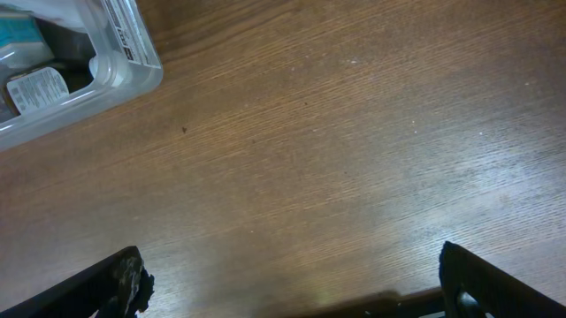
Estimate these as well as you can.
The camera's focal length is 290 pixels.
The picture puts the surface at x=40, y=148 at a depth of 30.8cm.
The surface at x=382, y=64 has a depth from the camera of 25.9cm.
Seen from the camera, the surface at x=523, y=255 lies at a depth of 28.5cm.
